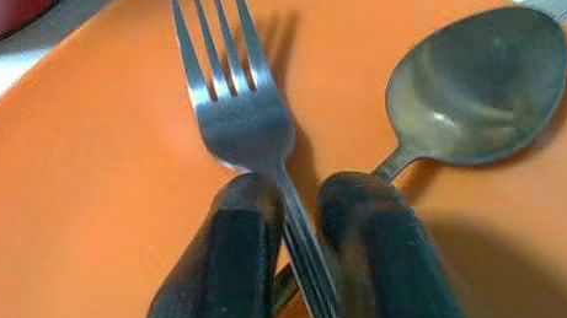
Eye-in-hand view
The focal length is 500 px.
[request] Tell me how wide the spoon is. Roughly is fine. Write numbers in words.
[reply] five centimetres
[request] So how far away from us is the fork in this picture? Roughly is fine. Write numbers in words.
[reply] fifteen centimetres
